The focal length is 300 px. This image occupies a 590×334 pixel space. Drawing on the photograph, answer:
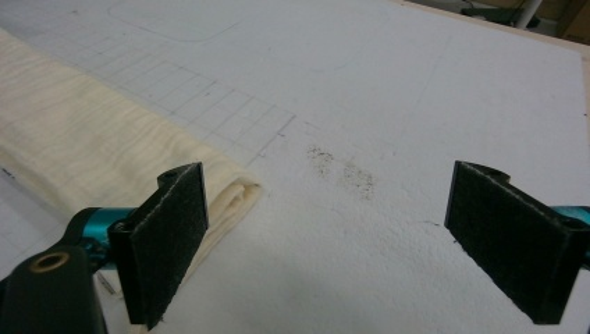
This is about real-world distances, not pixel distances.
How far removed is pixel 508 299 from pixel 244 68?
0.24 metres

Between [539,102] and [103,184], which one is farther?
[539,102]

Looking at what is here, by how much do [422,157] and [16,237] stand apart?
0.783ft

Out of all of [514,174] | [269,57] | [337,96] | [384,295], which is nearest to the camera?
[384,295]

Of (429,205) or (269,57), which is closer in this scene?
(429,205)

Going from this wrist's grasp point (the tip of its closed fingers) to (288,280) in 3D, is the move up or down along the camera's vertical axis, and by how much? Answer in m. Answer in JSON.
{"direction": "down", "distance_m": 0.049}

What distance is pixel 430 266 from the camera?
0.505 ft

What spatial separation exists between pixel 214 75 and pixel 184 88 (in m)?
0.03

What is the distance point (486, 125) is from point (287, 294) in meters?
0.20

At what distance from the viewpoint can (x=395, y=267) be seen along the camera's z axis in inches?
6.00

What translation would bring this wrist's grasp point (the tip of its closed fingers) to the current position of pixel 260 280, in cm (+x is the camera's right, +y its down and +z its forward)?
(-2.5, 4.8, 3.3)

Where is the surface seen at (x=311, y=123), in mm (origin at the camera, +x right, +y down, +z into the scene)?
(12, -32, 222)

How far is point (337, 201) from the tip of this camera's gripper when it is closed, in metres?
0.07

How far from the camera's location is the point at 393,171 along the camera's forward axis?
19.4cm

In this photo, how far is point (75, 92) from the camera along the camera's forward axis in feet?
0.66

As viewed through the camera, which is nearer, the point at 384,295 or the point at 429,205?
the point at 384,295

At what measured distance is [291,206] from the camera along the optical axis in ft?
0.57

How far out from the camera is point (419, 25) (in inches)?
13.32

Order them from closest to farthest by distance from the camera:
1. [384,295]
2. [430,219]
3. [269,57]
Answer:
[384,295] → [430,219] → [269,57]

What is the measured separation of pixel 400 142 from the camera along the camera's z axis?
213mm

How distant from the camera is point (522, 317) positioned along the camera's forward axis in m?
0.14

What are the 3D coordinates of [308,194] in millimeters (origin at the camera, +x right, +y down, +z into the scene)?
(8, 16, 180)

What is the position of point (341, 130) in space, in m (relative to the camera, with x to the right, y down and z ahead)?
(0.034, -0.026, 0.219)

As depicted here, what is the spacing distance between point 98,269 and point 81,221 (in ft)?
0.05

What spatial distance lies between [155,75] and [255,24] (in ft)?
0.42

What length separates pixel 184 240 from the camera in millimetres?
84

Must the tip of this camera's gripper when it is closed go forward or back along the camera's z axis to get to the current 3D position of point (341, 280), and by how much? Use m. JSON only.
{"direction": "forward", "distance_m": 0.035}
